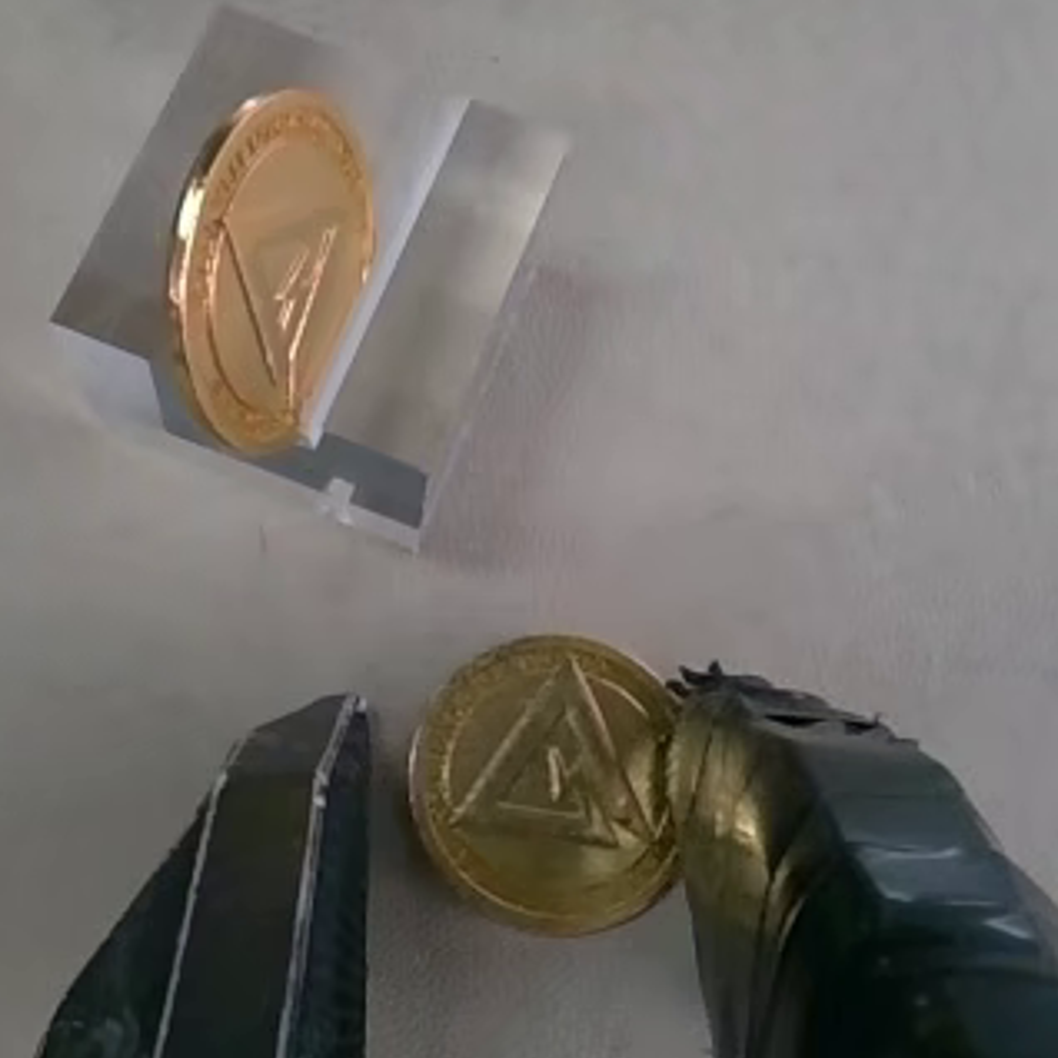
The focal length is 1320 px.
Q: To pick up the gold coin at <540, 806>, how wide is it across? (in cm)
A: It's about 1.8 cm across.
